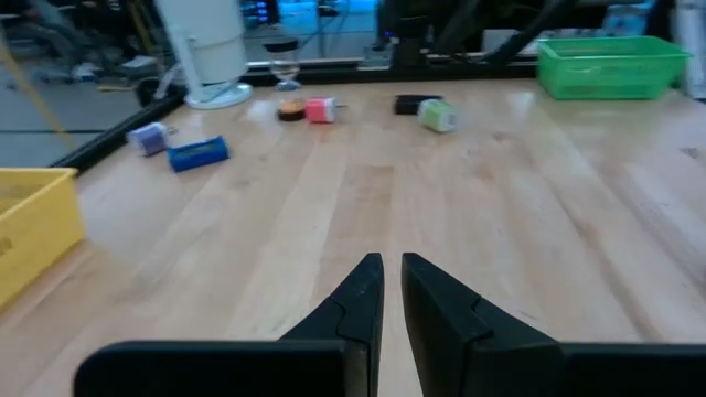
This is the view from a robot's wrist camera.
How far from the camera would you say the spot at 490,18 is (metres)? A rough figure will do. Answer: The camera is 0.32 metres from the spot at 490,18.
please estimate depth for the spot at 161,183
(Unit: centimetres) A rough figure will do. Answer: Depth: 37 centimetres.
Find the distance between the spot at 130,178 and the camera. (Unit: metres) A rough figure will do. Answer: The camera is 0.38 metres from the spot at 130,178.
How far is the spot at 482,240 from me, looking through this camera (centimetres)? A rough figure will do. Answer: 26 centimetres from the camera.
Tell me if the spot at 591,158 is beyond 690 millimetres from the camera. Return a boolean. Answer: false
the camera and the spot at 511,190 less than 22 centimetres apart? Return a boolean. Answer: false
